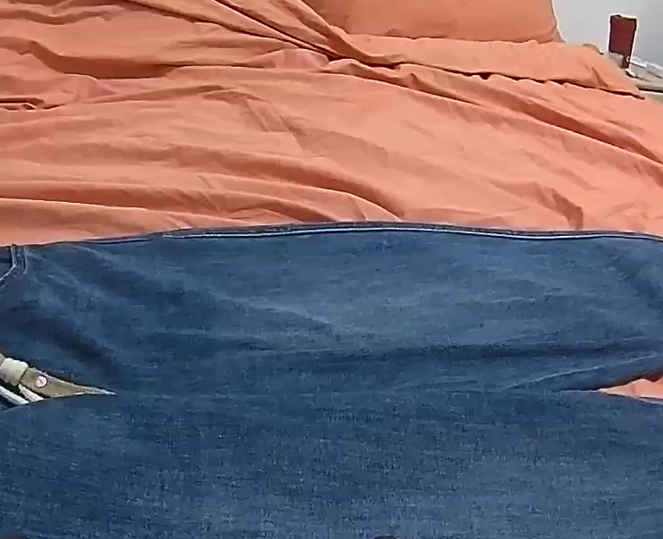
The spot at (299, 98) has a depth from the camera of 94.0 cm.
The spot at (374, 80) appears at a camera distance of 107.5 cm.
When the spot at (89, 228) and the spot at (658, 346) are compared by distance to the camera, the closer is the spot at (658, 346).
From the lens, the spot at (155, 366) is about 44.9 cm away.
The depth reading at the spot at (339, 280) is 55.9 cm.
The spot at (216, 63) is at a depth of 106.0 cm.
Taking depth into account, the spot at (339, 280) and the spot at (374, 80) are 61.3 cm apart.
